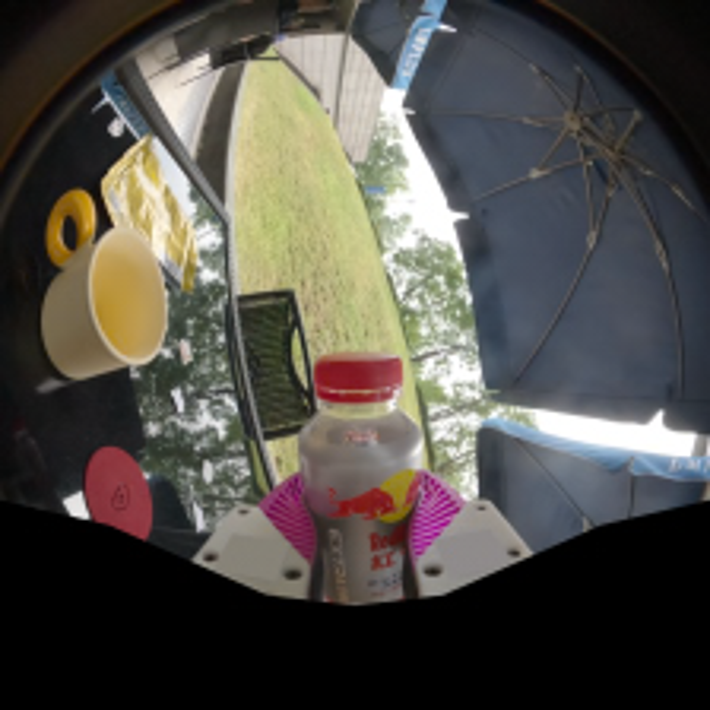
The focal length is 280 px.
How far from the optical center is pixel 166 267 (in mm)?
284

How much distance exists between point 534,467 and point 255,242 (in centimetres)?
314.1

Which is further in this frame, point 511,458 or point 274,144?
point 274,144

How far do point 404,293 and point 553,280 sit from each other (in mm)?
3798

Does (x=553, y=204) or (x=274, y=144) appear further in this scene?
(x=274, y=144)

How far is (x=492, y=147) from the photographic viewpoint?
1.30m

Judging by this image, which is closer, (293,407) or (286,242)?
(293,407)

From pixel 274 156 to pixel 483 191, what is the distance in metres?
2.82

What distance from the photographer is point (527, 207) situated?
4.182ft

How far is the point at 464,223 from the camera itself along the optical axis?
65.45 inches

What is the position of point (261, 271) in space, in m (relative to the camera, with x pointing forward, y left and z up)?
(2.606, 0.949, 0.842)

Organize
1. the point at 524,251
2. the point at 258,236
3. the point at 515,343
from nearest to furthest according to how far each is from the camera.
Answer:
the point at 524,251 → the point at 515,343 → the point at 258,236

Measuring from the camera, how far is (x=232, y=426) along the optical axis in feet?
1.51

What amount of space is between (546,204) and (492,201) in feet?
1.43

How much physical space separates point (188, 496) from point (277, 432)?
593 mm

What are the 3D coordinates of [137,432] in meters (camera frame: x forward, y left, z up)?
(0.190, 0.204, -0.073)

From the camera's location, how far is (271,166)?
110.60 inches

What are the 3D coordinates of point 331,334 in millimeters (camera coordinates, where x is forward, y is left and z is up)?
(3672, 322, 266)

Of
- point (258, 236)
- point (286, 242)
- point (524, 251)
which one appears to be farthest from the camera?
point (286, 242)

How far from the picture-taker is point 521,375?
159.0 cm

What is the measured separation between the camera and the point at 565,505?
1213 millimetres

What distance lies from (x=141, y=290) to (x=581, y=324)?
1.72 meters

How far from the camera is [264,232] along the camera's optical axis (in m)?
2.69
